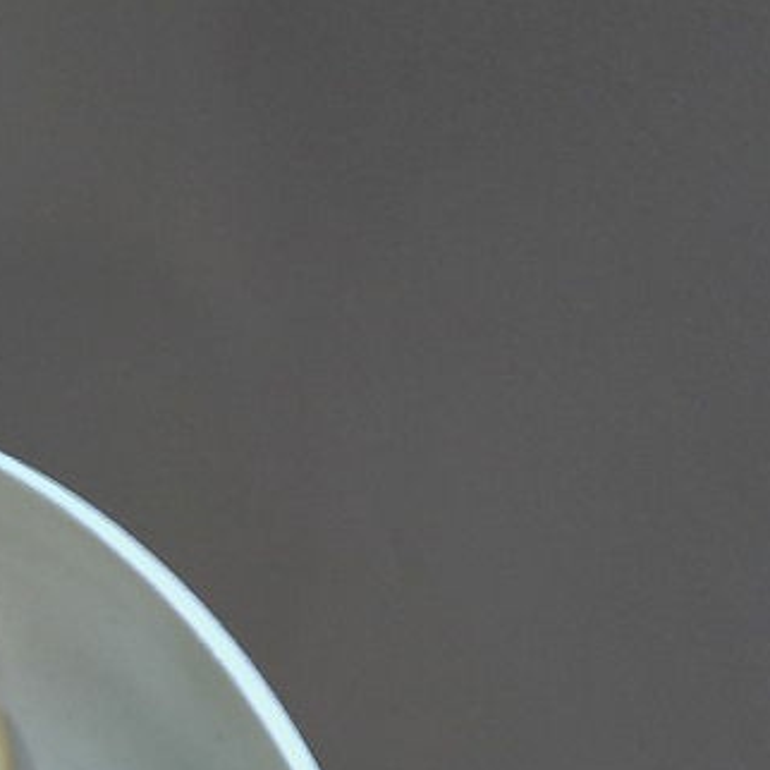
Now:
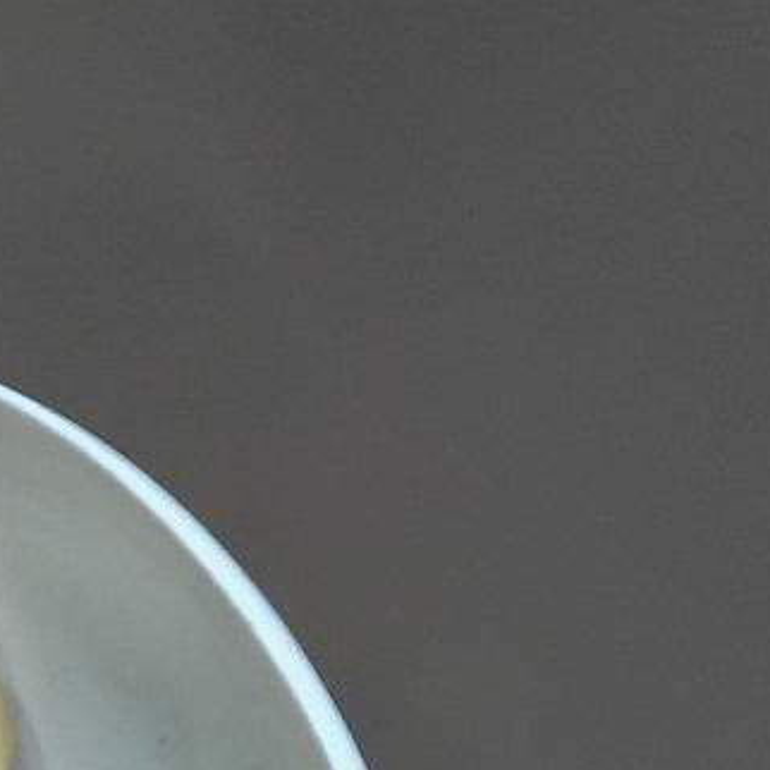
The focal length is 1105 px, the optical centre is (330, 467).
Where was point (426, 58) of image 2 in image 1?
[398, 124]
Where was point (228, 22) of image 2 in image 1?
[200, 53]
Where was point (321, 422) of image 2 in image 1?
[242, 477]
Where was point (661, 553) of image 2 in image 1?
[569, 662]
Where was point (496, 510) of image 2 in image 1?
[409, 594]
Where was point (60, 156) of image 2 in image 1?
[7, 161]
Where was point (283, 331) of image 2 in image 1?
[215, 378]
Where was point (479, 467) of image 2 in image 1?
[397, 548]
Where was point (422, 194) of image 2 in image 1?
[375, 262]
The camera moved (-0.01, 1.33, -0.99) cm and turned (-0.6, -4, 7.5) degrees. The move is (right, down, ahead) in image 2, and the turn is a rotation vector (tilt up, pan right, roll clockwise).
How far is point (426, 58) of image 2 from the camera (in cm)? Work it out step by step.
In image 1: (398, 124)
Lens distortion: small
Without the rotation = (398, 124) rotated by (0.6, 4, -7.5) degrees = (429, 98)
Disparity in y = 98 - 58 = 40 px
Pixels from centre = 98 - 467 = -369 px
Depth = (focal length · move down - pixels from centre · move ahead) / disparity = (1105 · 1.33 - (-369) · (-0.99)) / 40 = (1469.65 - 365.31) / 40 = 1104.34 / 40 = 27.6 cm
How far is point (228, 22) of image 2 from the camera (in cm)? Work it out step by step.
In image 1: (200, 53)
Lens distortion: small
Without the rotation = (200, 53) rotated by (0.6, 4, -7.5) degrees = (224, 58)
Disparity in y = 58 - 22 = 36 px
Pixels from centre = 58 - 467 = -409 px
Depth = (focal length · move down - pixels from centre · move ahead) / disparity = (1105 · 1.33 - (-409) · (-0.99)) / 36 = (1469.65 - 404.91) / 36 = 1064.74 / 36 = 29.6 cm
